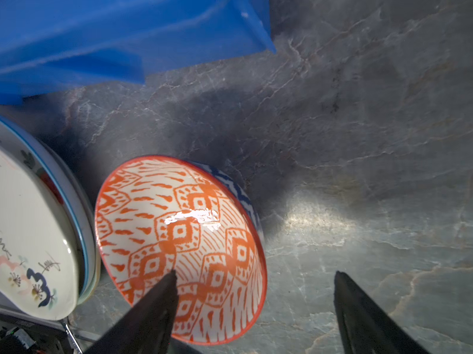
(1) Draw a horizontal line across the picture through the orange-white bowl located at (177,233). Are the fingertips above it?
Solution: no
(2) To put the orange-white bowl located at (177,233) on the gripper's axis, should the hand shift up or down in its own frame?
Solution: down
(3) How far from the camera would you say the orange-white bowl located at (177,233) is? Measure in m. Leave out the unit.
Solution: 0.166
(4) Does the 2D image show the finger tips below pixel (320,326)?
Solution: no
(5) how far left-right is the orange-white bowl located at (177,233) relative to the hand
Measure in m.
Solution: 0.063 left
